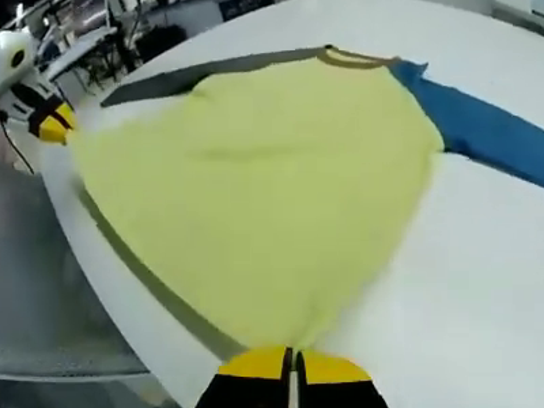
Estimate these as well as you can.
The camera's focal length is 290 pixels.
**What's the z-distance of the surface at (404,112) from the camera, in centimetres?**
It's about 28.6 centimetres away.

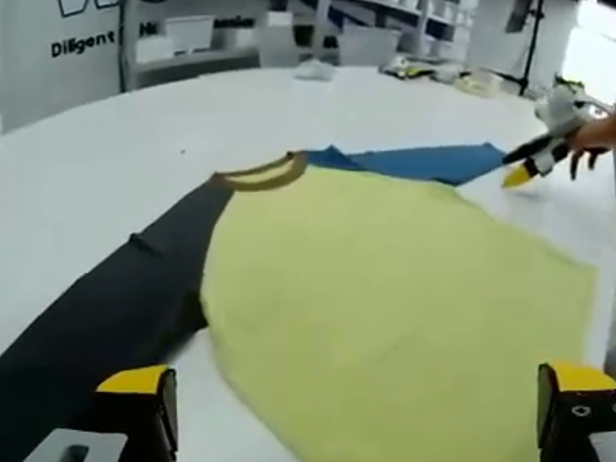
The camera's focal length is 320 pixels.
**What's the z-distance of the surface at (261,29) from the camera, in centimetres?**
It's about 196.1 centimetres away.

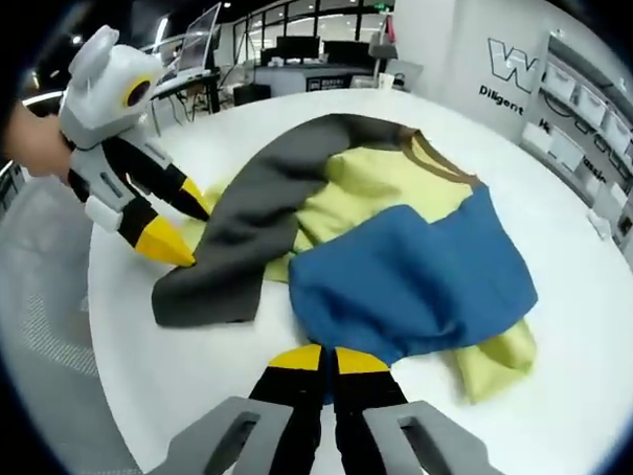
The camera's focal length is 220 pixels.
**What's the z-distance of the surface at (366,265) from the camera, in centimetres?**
It's about 14.2 centimetres away.

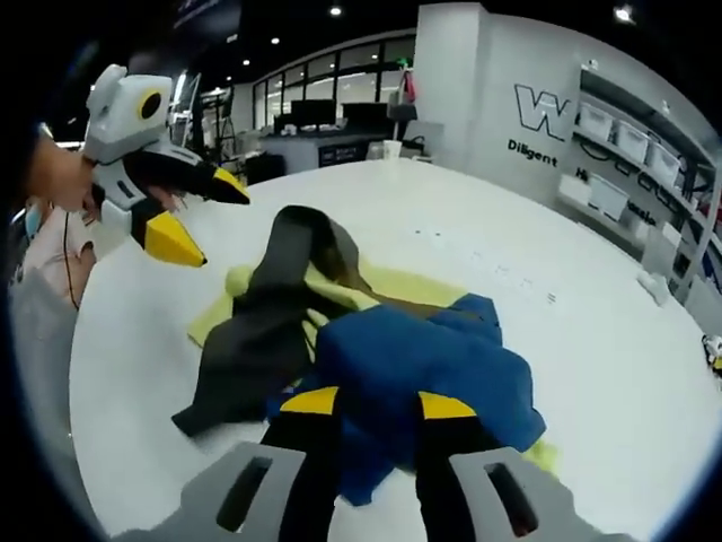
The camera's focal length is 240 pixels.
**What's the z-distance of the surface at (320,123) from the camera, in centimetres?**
It's about 232.2 centimetres away.

